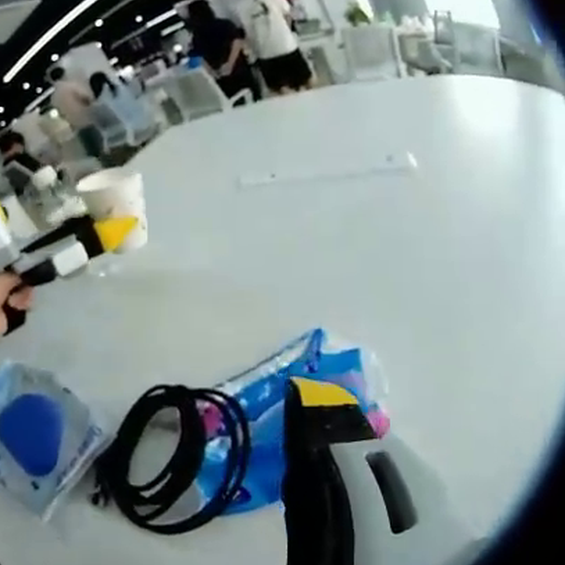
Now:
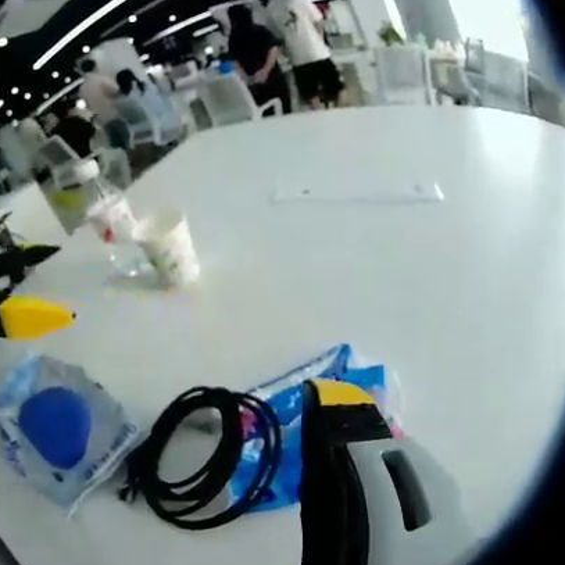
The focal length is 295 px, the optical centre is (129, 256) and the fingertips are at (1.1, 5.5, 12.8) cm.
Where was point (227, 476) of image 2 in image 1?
[191, 477]
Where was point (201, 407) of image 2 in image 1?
[164, 406]
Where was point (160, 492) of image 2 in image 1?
[130, 496]
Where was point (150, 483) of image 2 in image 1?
[120, 487]
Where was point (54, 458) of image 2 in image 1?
[31, 467]
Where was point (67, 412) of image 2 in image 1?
[40, 419]
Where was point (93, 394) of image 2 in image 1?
[63, 399]
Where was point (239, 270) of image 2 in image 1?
[205, 262]
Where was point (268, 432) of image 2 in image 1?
[235, 429]
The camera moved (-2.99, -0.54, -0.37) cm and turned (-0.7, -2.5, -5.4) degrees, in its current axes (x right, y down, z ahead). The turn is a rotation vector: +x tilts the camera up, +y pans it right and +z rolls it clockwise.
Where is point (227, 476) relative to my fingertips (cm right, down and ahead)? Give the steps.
Same point in image 1: (191, 477)
Lens distortion: too large to triangulate
Estimated depth: about 12.7 cm
Right of the camera: about 5.6 cm
Down from the camera: about 12.6 cm
From the fingertips = (right, down, depth) - fingertips = (5.6, 12.6, 12.7) - (1.1, 5.5, 12.8) = (4.5, 7.1, -0.1) cm
Between the fingers? no
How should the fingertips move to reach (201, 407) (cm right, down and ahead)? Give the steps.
Same point in image 1: (164, 406)
Lens distortion: too large to triangulate
Estimated depth: about 19.1 cm
Right of the camera: about 5.3 cm
Down from the camera: about 11.1 cm
From the fingertips = (right, down, depth) - fingertips = (5.3, 11.1, 19.1) - (1.1, 5.5, 12.8) = (4.2, 5.6, 6.3) cm
Between the fingers? no
